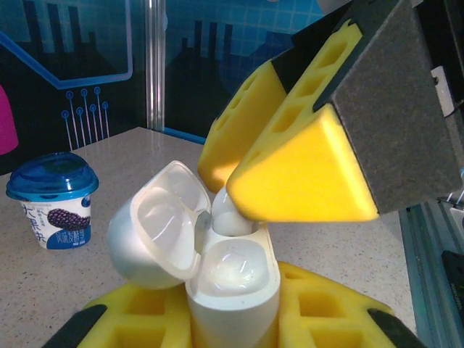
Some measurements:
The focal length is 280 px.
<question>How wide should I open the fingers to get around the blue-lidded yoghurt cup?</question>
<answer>9.5 centimetres</answer>
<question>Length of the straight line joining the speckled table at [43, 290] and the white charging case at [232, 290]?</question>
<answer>35.9 centimetres</answer>
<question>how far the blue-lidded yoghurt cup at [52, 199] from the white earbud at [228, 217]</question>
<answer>32.1 centimetres</answer>
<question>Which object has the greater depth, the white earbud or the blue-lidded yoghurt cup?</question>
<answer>the blue-lidded yoghurt cup</answer>
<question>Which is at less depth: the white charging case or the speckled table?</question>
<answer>the white charging case</answer>
